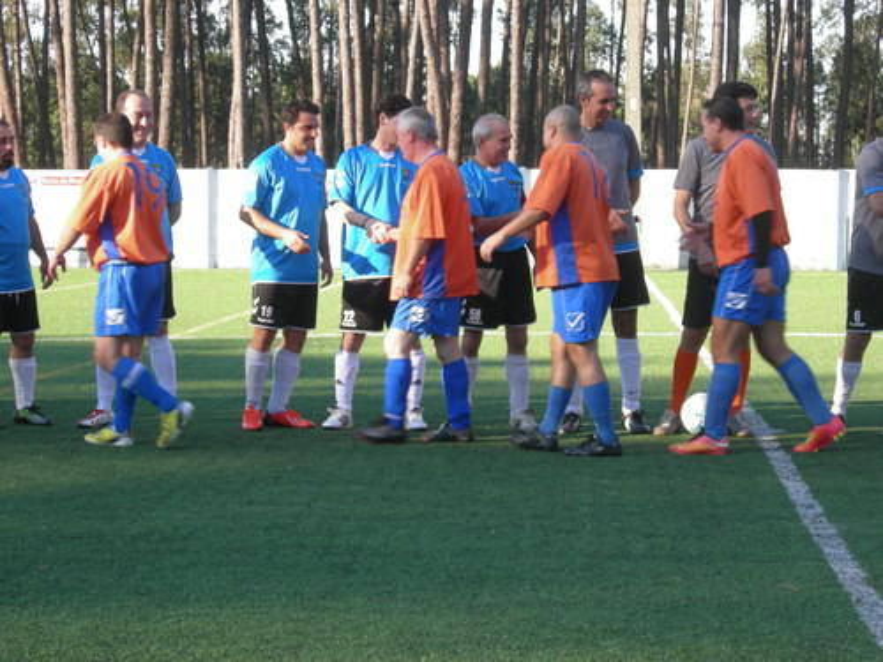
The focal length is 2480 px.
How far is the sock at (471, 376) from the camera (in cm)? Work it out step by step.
Edge pixels: (466, 357), (470, 402)
Real size ≈ 24.0 cm
Size in pixels = √((470 - 466)² + (402 - 357)²) = 45 px
Distance = focal length × real size / size in pixels = 2480 × 24.0 / 45 = 1322.7 cm
